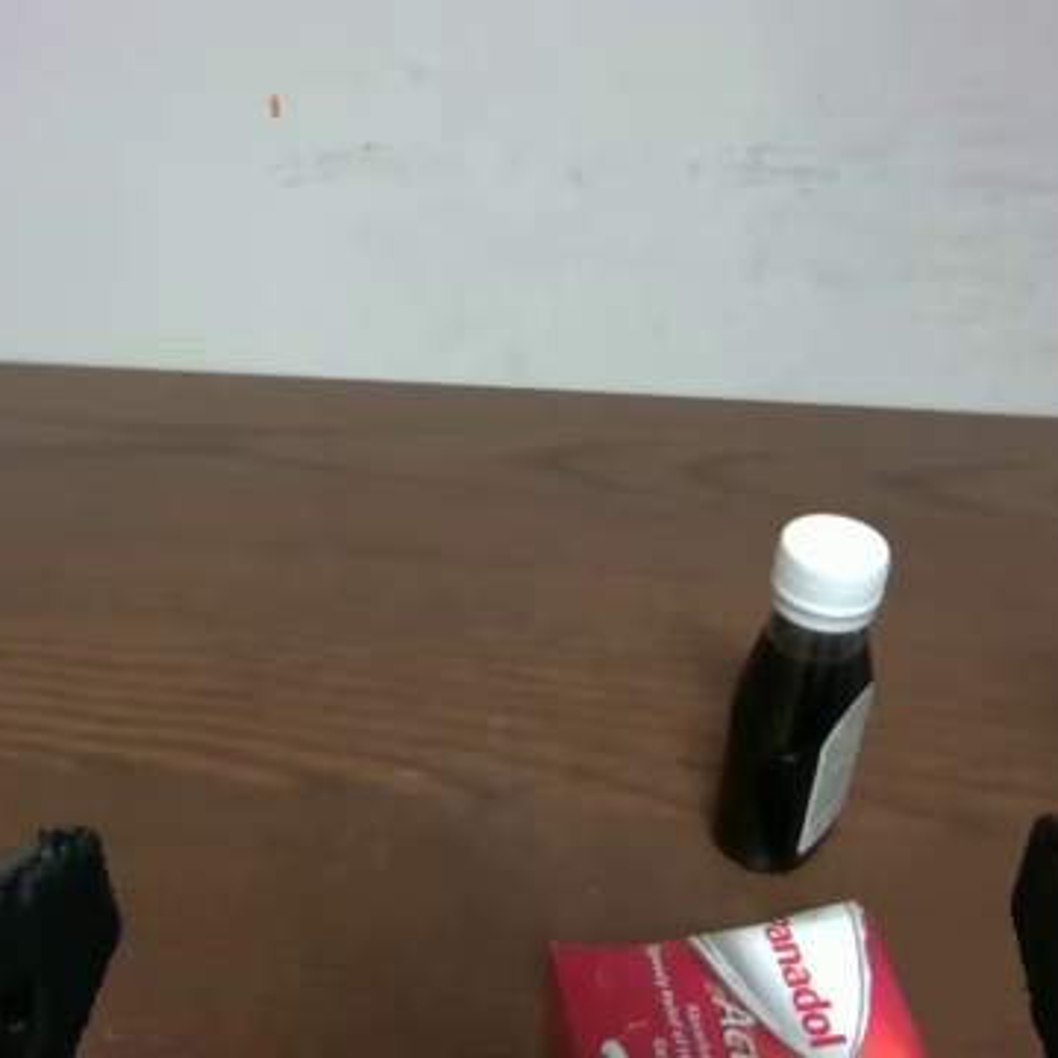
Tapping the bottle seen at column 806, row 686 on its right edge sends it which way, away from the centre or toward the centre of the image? toward the centre
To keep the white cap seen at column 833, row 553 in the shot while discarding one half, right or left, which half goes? left
